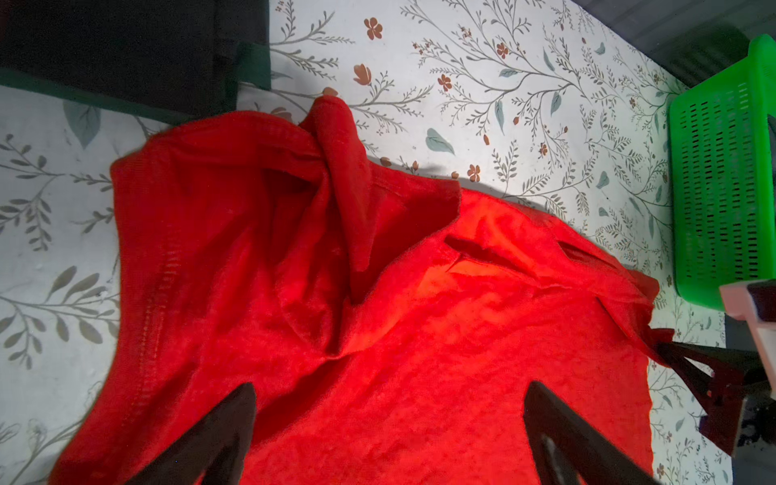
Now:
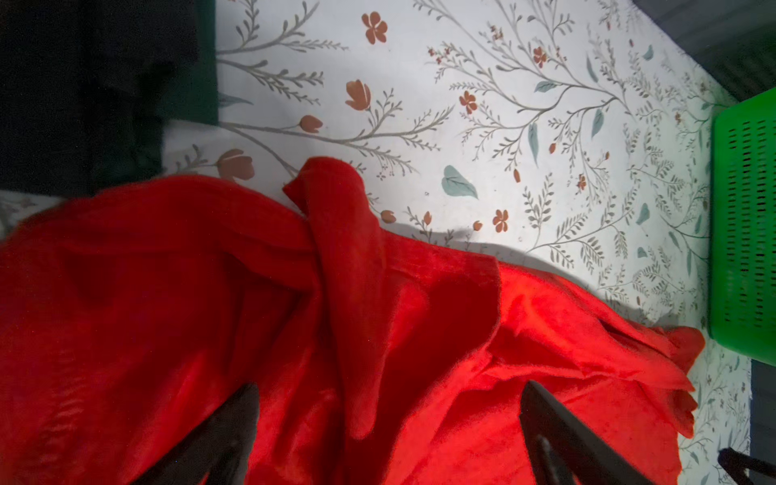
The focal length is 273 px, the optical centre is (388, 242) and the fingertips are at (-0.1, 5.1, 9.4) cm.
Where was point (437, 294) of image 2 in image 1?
[412, 206]
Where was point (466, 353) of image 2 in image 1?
[431, 233]
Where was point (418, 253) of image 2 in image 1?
[397, 178]
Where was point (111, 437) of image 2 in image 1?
[199, 280]
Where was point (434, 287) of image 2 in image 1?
[410, 201]
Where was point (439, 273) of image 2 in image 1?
[414, 193]
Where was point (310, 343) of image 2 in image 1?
[323, 216]
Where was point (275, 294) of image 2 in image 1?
[298, 195]
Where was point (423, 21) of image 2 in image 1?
[408, 23]
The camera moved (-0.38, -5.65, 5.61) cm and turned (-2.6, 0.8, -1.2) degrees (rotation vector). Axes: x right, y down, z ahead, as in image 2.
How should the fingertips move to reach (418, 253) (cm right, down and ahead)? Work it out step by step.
Match in image 1: (397, 178)
Lens distortion: small, but non-square pixels can throw off triangulation
Estimated depth: about 15.2 cm
Right of the camera = (x - centre x) * depth / focal length = (418 - 388) * 15.2 / 273 = 1.7 cm
Down from the camera = (y - centre y) * depth / focal length = (253 - 242) * 15.2 / 273 = 0.6 cm
From the fingertips = (right, down, depth) - fingertips = (1.7, 0.6, 15.2) - (-0.1, 5.1, 9.4) = (1.8, -4.5, 5.8) cm
Is that point where the fingertips would close? no
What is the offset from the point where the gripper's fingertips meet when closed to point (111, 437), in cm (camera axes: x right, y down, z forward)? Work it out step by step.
Match in image 1: (199, 280)
Lens distortion: small
With the camera's turn undone = (199, 280) rotated by (2.6, -0.8, 1.2) degrees = (194, 264)
Disparity in y = 264 - 437 = -173 px
Pixels from centre = 264 - 242 = 22 px
Depth = (focal length * move down - pixels from centre * move ahead) / disparity = (273 * (-5.65) - 22 * 5.61) / (-173) = (-1542.45 - 123.42) / (-173) = -1665.87 / (-173) = 9.6 cm
Right of the camera: about -9.8 cm
Down from the camera: about 6.4 cm
From the fingertips = (right, down, depth) - fingertips = (-9.8, 6.4, 9.6) - (-0.1, 5.1, 9.4) = (-9.7, 1.3, 0.2) cm
Is that point where the fingertips would close? no
